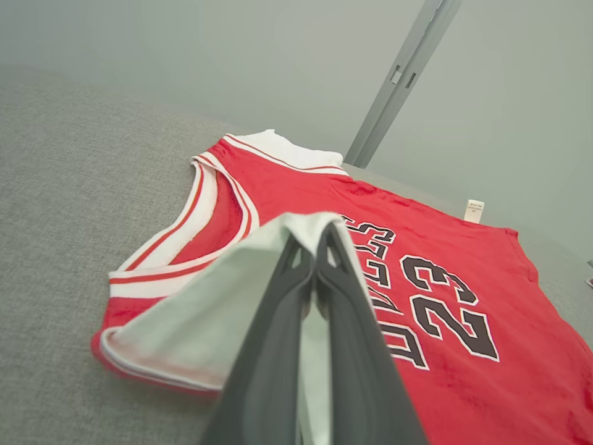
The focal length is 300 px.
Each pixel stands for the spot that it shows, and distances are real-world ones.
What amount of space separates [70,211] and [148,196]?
52 mm

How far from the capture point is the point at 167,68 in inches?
23.14

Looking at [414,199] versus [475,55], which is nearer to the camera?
[414,199]

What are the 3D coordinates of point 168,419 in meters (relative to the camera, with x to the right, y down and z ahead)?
(-0.060, 0.092, 0.142)

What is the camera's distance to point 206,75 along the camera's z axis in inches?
23.57

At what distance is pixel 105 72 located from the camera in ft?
1.913

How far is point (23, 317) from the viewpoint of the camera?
5.82 inches

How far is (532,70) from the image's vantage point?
1.963 feet

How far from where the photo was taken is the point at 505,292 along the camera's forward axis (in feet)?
1.038

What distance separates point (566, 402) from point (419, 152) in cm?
58.2

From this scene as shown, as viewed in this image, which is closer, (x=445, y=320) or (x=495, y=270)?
(x=445, y=320)

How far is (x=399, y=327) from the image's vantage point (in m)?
0.221

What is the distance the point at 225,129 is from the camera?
38.5cm

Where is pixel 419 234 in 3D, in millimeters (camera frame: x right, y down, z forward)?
(138, 13, 337)

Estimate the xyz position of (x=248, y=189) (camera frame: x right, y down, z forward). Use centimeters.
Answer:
(-4.5, -3.1, 28.6)

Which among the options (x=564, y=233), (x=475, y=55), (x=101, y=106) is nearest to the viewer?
(x=101, y=106)

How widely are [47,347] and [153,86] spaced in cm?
59.8

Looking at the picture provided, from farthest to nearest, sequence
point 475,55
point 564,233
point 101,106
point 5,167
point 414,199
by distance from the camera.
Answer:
point 564,233, point 475,55, point 414,199, point 101,106, point 5,167

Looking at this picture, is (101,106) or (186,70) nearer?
(101,106)

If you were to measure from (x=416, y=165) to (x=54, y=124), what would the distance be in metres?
0.699

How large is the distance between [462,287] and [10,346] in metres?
0.330

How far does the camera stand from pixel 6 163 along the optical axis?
0.690 feet

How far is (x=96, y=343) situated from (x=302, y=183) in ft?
0.766
